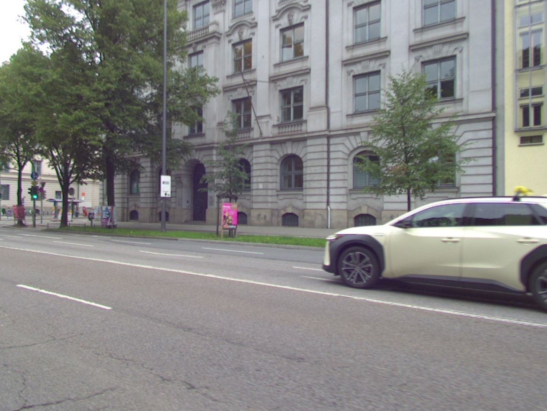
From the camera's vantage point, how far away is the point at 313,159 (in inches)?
1108

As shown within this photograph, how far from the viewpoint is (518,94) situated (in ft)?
73.3

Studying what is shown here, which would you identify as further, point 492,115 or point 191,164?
point 191,164

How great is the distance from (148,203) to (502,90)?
88.7ft

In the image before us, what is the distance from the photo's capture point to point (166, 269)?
34.5ft

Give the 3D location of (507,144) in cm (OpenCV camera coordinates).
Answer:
(1125, -288, 2254)

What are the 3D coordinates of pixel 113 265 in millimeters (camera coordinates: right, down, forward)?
(-4304, 1569, 11191)

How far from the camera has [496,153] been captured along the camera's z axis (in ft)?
75.3

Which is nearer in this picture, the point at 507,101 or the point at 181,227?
the point at 507,101

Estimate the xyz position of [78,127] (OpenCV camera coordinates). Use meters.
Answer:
(-10.84, -4.25, 22.87)

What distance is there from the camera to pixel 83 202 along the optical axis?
201 ft

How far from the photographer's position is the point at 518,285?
6465mm

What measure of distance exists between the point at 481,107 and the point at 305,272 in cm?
1715

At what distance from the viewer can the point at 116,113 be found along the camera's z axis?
77.0 ft

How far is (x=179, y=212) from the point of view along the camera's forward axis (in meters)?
34.8

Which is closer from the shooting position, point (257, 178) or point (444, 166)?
point (444, 166)

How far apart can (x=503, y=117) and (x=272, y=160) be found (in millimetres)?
13631

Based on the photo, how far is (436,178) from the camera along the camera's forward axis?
15632mm

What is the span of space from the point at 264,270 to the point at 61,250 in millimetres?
9828

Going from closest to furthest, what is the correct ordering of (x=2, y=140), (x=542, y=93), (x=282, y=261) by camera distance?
(x=282, y=261), (x=542, y=93), (x=2, y=140)

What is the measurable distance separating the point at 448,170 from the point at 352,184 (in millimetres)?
11221

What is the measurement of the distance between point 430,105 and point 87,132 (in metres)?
17.1

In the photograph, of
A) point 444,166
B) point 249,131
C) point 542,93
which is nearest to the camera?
point 444,166
